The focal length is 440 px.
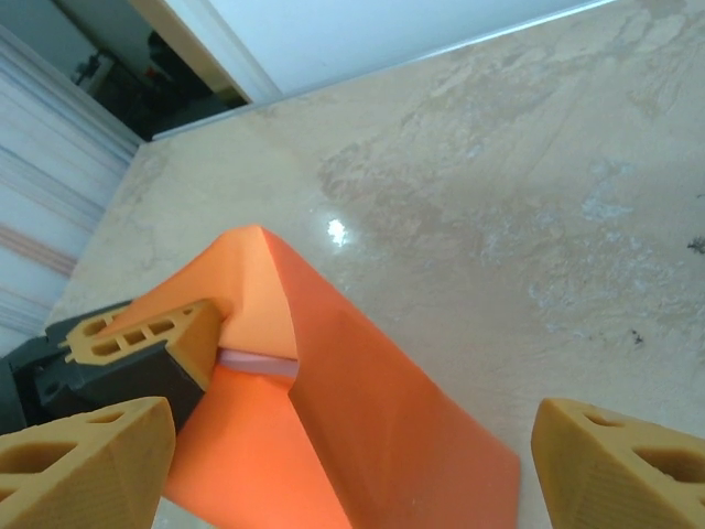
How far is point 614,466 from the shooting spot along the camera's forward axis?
0.067 meters

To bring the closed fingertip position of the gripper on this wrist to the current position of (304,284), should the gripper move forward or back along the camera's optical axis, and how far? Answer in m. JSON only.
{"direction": "forward", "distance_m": 0.069}

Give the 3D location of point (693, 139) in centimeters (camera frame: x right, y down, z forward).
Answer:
(24.1, -8.6, 30.2)

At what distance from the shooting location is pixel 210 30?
0.639m

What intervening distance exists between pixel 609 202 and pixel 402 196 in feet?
0.563

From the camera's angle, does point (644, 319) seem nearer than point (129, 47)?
Yes

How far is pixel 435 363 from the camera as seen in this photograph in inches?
12.51

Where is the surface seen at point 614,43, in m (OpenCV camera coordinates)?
(0.231, -0.191, 0.375)

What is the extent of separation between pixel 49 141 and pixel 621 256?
0.815 metres

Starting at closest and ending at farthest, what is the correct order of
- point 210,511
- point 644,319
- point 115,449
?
point 115,449
point 210,511
point 644,319

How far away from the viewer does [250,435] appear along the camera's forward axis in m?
0.170

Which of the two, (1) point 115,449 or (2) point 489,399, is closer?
(1) point 115,449

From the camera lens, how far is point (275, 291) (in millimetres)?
165

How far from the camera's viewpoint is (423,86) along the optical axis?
47.5 centimetres

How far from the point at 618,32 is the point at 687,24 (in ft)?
0.158

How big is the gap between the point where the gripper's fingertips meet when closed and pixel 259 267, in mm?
91

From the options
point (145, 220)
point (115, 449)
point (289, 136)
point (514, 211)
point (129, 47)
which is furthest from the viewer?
point (129, 47)

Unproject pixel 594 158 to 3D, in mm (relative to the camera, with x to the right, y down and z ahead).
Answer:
(189, -80, 333)

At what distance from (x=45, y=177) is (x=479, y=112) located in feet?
2.232

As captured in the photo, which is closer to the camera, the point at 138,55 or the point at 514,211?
the point at 514,211

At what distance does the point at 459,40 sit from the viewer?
55.2 centimetres

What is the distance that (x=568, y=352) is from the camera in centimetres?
27.7

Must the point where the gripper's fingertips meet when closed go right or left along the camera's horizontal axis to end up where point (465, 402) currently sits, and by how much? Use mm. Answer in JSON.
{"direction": "right", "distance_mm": 78}

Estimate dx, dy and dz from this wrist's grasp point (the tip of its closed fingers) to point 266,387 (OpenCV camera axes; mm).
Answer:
(-35, 17, 82)

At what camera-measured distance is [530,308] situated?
30.3 cm

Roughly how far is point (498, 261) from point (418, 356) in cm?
9.5

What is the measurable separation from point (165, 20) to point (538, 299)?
0.646 m
